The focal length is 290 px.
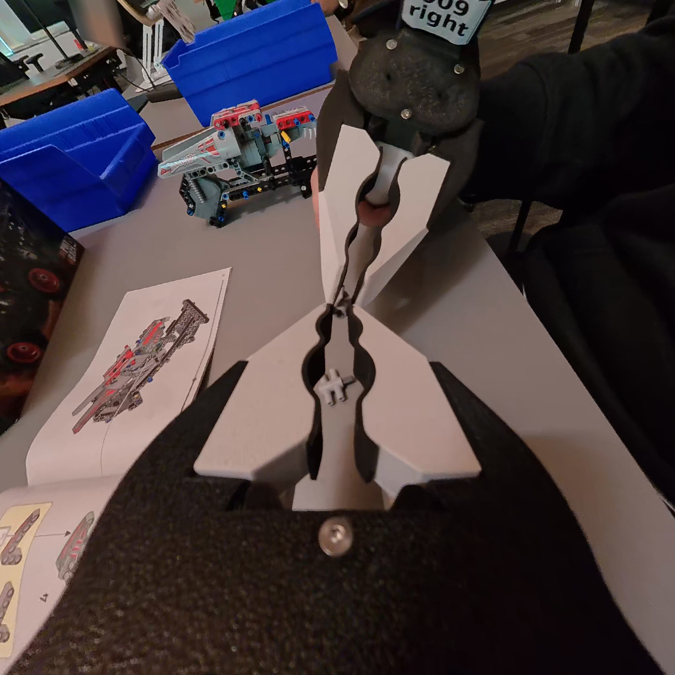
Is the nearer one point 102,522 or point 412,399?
point 102,522

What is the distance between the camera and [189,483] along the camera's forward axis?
2.43 inches

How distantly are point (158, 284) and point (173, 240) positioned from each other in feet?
0.256

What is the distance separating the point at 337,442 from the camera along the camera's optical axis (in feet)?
0.576

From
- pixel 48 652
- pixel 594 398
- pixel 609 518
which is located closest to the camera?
pixel 48 652

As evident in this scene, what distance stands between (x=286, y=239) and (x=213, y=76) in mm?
443

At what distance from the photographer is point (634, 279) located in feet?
0.589

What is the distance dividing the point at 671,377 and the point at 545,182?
0.188 metres

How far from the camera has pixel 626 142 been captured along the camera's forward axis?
223 millimetres

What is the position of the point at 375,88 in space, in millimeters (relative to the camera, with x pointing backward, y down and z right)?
(-159, -137, 21)

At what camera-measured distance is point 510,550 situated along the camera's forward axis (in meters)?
0.048

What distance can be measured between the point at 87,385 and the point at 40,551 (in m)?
0.129

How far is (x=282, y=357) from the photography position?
9.9 cm

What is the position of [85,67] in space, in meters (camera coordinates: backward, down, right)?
(-2.257, -2.103, -1.965)

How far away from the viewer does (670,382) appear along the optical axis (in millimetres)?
149

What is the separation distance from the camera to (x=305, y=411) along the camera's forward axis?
0.078 m

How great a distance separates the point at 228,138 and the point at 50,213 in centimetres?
33.3

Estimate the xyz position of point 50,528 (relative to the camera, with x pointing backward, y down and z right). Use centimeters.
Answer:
(-16.2, 10.7, -16.1)

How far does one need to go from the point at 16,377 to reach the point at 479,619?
0.380 meters

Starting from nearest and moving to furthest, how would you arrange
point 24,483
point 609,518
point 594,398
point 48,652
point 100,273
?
point 48,652
point 609,518
point 594,398
point 24,483
point 100,273

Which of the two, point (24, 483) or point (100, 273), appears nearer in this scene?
point (24, 483)

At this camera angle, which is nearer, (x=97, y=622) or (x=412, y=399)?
(x=97, y=622)

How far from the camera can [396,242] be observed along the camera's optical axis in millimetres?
156
